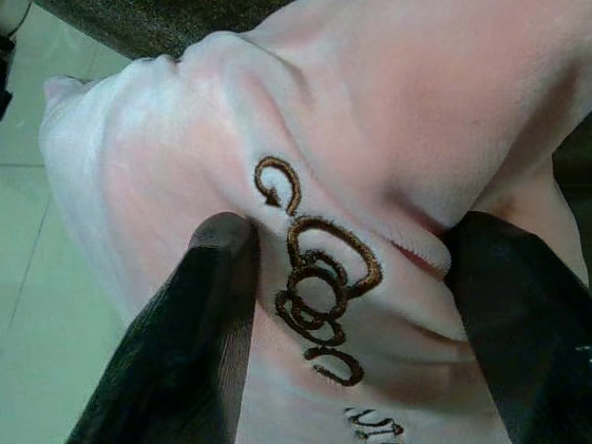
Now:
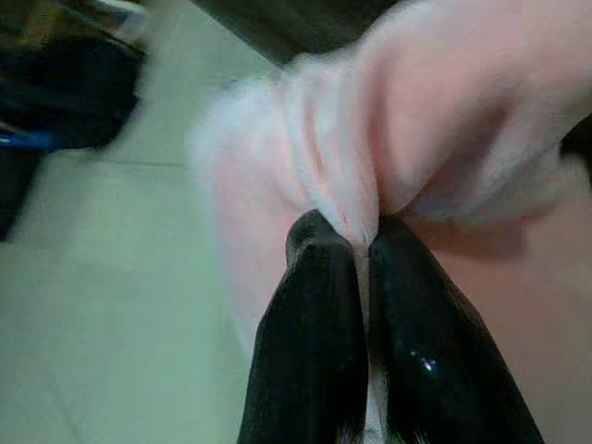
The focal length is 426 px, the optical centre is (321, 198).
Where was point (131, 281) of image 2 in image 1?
[20, 297]
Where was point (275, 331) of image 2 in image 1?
on the gripper
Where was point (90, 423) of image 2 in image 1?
out of view
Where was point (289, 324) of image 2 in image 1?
on the gripper
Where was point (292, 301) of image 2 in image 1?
on the gripper
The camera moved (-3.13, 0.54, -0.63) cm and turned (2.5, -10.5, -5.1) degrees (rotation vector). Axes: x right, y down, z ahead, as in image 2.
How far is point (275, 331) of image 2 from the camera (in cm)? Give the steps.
In image 1: it moves with the camera, so can't triangulate
Estimated depth ≈ 6.3 cm
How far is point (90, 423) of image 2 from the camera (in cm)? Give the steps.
In image 1: out of view, so can't triangulate
Estimated depth ≈ 79.8 cm
